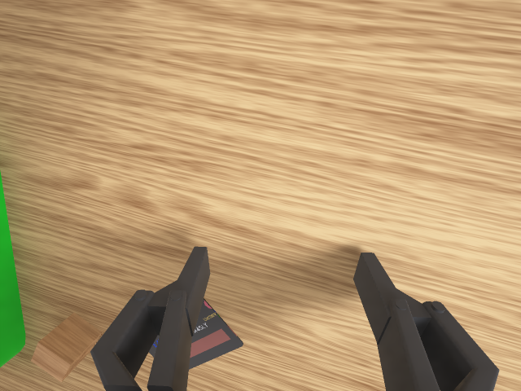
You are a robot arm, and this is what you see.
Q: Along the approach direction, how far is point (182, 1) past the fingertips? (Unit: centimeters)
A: 4.9 cm
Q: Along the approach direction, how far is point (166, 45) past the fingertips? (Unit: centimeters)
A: 4.8 cm
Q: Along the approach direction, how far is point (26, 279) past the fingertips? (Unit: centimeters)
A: 4.3 cm
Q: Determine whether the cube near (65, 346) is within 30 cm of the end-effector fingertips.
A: yes
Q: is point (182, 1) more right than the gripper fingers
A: no
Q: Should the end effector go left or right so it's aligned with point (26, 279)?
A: left
